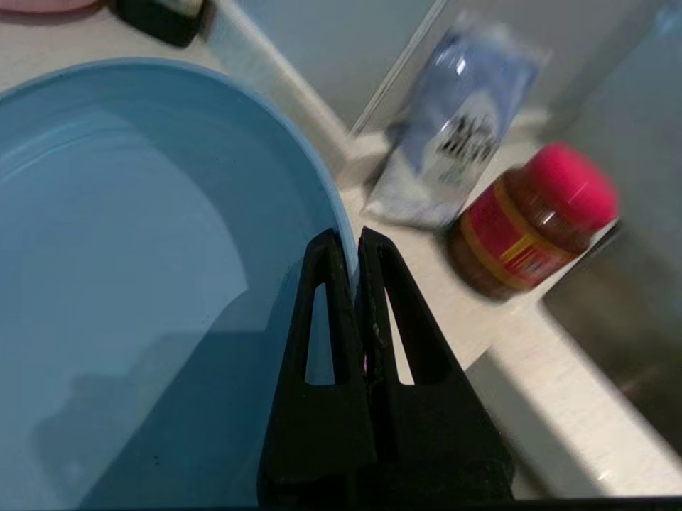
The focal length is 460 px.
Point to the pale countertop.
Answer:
[461, 313]

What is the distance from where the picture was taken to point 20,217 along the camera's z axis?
196mm

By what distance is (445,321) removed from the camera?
1.169 feet

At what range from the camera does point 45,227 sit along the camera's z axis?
195 millimetres

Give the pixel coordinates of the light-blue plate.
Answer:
[77,283]

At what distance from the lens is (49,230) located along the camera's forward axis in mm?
195

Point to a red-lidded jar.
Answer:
[531,220]

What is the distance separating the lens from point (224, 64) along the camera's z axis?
408 millimetres

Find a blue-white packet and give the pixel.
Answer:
[453,134]

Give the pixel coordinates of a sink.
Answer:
(680,368)
